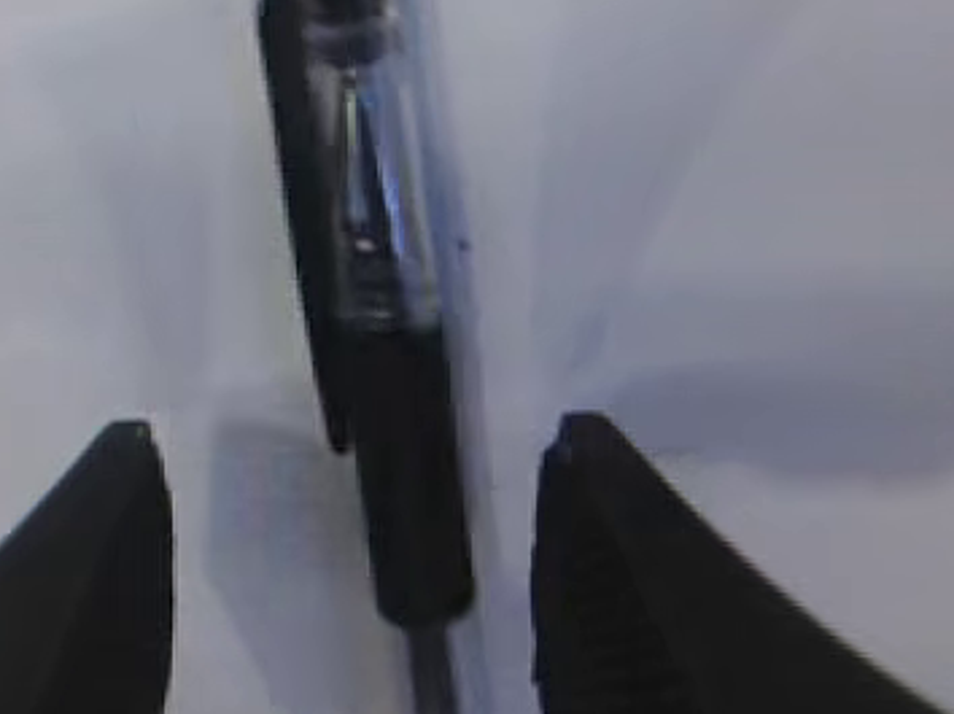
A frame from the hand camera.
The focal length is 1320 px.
- To center the gripper's aim on the pen @ (340,84), which vertical direction in the camera picture?
a: up
b: down
- a
- Along the direction of approach, how far does the pen @ (340,84) lie ahead of the tips? Use cm.
- 1.3 cm
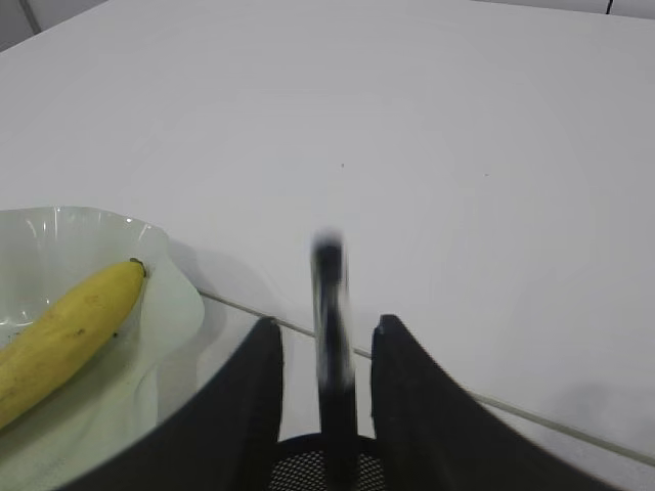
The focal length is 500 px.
- To center the gripper's aim on the banana, which vertical direction in the camera picture?
a: down
b: up
- a
- Along the direction of approach, how far does the banana lie ahead of the tips?
a: 18.0 cm
b: 11.5 cm
c: 28.3 cm
d: 44.3 cm
- b
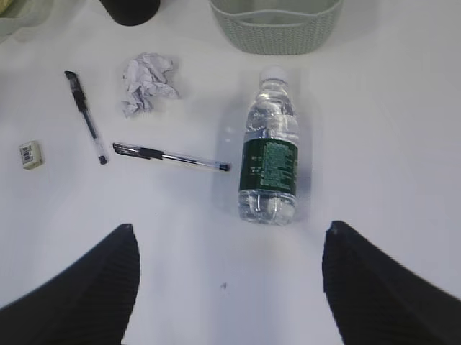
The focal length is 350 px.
- To center the gripper's aim on the basket @ (261,26), which vertical direction in the camera picture?
a: down
b: up
- b
- Along the direction of approach, how far does the bottle @ (268,201) lie ahead of the tips?
a: 20.0 cm
b: 183.3 cm
c: 41.9 cm
d: 87.6 cm
- a
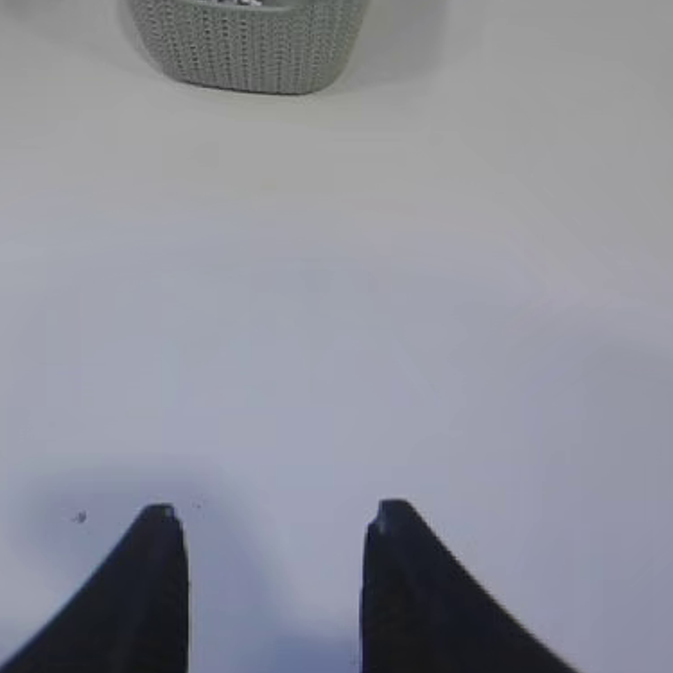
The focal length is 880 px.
- To center the gripper's aim on the basket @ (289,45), which vertical direction in the camera picture?
a: up
b: down
- a
- Along the direction of approach, how far does the basket lie ahead of the tips?
a: 43.1 cm
b: 88.9 cm
c: 20.9 cm
d: 183.2 cm
- a
